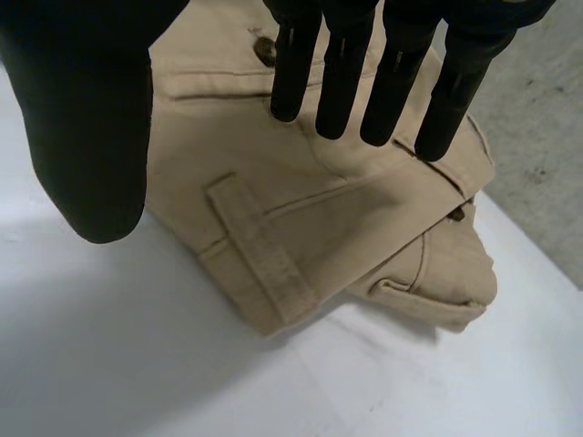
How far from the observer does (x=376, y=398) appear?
0.492 ft

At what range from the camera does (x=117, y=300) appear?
12.0 centimetres

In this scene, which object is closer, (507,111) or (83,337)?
(83,337)

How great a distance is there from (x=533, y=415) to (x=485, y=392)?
41 millimetres

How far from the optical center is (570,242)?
521 mm

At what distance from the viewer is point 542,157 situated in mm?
529

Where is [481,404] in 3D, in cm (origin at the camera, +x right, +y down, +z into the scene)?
(10.2, 10.0, 18.7)

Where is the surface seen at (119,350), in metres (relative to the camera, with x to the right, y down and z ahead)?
(-0.053, 0.042, 0.111)

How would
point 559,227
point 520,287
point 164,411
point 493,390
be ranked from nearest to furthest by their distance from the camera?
point 164,411 < point 493,390 < point 520,287 < point 559,227

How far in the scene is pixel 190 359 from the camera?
0.395ft

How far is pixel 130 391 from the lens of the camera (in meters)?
0.106

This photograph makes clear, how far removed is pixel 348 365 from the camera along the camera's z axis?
0.502 ft

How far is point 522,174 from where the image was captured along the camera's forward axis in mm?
548

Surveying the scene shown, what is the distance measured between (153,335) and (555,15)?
65.1 cm

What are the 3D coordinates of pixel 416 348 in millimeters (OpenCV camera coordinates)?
(67, 69, 186)

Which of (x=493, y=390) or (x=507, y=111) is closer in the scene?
(x=493, y=390)

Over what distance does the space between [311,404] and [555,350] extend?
0.882ft

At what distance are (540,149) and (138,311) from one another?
0.604 m

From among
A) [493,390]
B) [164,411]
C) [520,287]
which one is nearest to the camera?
[164,411]

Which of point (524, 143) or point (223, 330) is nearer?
point (223, 330)

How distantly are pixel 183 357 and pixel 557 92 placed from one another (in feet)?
2.016

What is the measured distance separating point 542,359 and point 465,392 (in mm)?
128

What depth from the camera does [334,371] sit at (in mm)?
147
